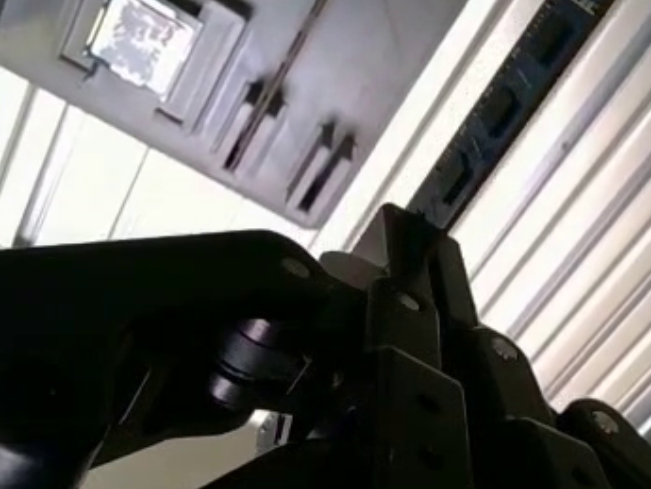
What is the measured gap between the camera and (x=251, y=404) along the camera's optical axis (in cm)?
10.5

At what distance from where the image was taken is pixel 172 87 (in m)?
0.317

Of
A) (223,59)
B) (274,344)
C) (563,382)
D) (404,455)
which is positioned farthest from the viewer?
(563,382)

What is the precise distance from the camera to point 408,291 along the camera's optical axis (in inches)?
4.87

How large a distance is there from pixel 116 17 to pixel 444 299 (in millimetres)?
225

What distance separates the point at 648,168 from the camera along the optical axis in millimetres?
335

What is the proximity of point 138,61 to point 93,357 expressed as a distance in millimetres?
252

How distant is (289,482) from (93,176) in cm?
29.8

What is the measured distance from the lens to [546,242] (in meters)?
0.355

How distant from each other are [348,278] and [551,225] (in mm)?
248

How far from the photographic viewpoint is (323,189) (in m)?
0.320

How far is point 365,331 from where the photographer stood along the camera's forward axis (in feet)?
0.348

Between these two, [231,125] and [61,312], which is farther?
[231,125]

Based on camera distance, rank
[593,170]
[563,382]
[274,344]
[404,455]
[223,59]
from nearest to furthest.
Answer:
[404,455]
[274,344]
[223,59]
[593,170]
[563,382]

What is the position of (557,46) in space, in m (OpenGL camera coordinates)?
(0.043, 0.037, -0.139)

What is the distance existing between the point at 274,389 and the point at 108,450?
0.087 feet

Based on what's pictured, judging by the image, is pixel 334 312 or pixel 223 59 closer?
pixel 334 312

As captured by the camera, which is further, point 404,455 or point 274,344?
point 274,344

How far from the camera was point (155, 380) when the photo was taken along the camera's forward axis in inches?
3.83

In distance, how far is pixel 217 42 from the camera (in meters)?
0.308

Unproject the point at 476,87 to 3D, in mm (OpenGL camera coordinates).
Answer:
(66, 68, -325)

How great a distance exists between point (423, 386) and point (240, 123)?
232 millimetres

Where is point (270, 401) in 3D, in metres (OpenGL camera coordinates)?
(-0.008, -0.023, -0.107)
